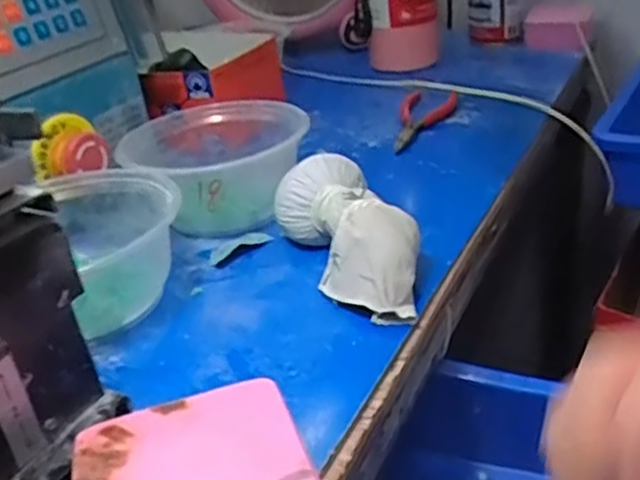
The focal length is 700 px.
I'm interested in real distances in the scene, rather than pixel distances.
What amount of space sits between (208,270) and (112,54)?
0.602 ft

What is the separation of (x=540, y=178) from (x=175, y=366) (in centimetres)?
43.6

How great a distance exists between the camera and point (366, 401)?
1.093ft

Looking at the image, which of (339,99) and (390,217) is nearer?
(390,217)

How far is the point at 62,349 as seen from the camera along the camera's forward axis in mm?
316

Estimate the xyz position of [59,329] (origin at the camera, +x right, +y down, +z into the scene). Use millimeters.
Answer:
(-113, 39, 312)

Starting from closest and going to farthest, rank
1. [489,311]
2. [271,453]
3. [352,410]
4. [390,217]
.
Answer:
[271,453], [352,410], [390,217], [489,311]

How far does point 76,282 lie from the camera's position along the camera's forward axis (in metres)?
0.310

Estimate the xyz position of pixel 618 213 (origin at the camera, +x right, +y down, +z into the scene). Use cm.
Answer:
(29.5, -2.6, 68.0)

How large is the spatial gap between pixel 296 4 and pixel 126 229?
478mm

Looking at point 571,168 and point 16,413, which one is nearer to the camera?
point 16,413

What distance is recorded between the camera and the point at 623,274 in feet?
2.579

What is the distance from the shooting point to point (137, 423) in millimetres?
302

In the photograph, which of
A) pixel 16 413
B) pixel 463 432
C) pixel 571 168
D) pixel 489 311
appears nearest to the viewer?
pixel 16 413

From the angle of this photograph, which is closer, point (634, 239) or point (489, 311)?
point (634, 239)

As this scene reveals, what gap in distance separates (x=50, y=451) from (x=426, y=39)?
0.584 metres

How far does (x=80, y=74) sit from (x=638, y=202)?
0.490m

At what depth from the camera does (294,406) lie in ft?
1.110

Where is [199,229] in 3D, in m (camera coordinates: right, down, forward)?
(-0.083, -0.008, 0.488)

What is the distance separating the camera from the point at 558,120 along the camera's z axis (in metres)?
0.607

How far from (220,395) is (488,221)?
9.84 inches

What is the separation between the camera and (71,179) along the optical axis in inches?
18.64

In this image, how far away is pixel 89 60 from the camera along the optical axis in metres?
0.503
